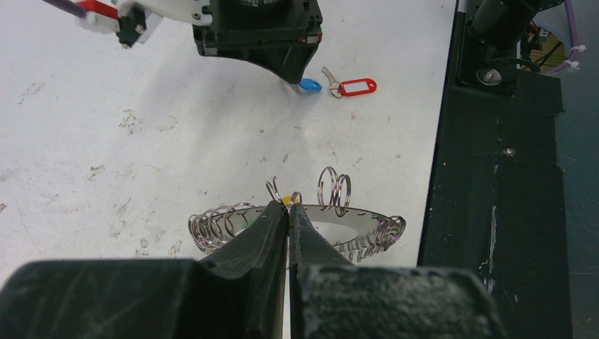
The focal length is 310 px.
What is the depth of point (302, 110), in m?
0.37
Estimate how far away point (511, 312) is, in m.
0.27
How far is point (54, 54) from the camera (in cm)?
41.0
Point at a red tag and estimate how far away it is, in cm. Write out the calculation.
Pixel: (362, 86)
Opposite edges: (339, 90), (377, 84)
Size in the image = √((377 - 339)² + (90 - 84)²) = 38 px
Physical size ≈ 4.9 cm
Depth = focal length · physical size / size in the image = 310 · 4.9 / 38 = 40.0 cm
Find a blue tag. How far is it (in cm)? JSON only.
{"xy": [309, 85], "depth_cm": 37.0}
